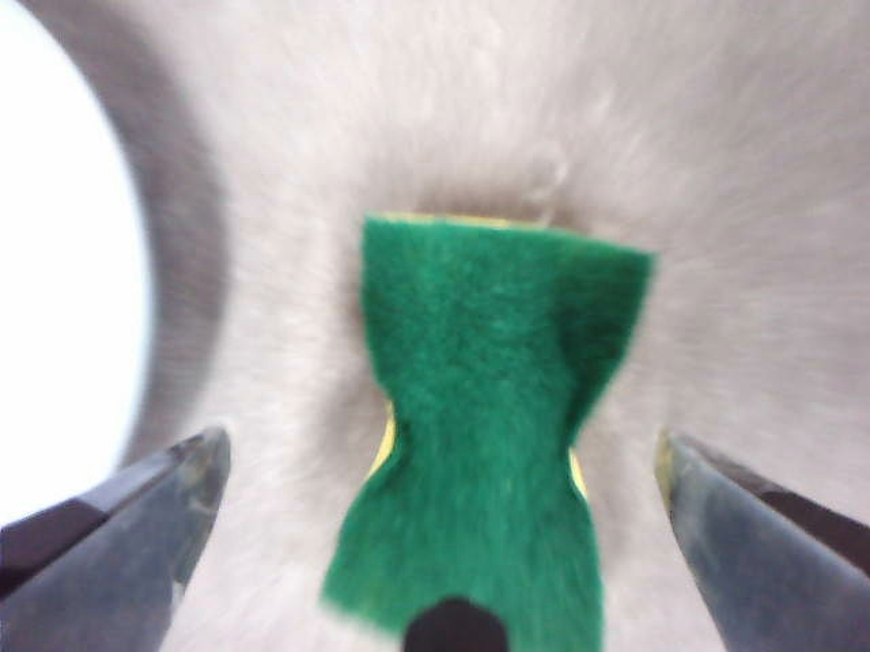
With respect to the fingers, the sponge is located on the right.
